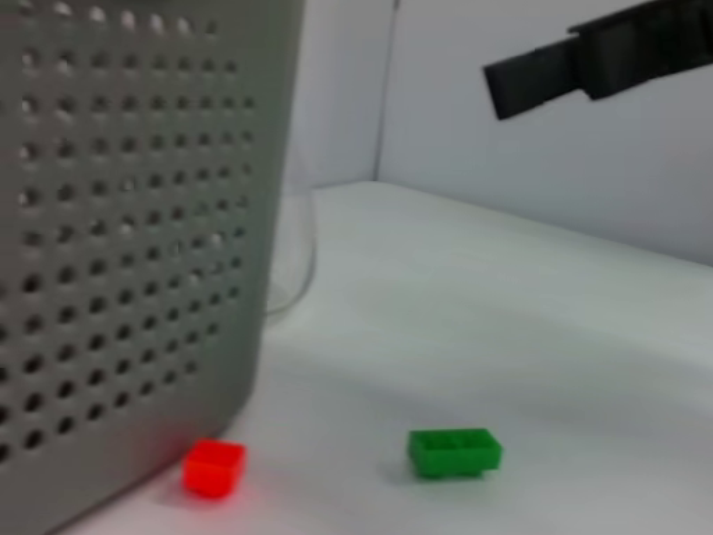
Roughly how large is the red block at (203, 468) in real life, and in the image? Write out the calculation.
Physical size: about 1.9 cm
Edge pixels: (182, 465), (241, 474)
Size in the image = sqrt((241 - 182)^2 + (474 - 465)^2) = 60 px
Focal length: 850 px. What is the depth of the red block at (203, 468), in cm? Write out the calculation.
Distance from the camera = focal length * physical size / size in the image = 850 * 1.9 / 60 = 26.9 cm
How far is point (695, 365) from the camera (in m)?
0.467
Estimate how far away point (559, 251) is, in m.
0.676
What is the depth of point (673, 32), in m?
0.267
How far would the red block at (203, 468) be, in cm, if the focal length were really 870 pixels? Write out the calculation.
Distance from the camera = focal length * physical size / size in the image = 870 * 1.9 / 60 = 27.6 cm
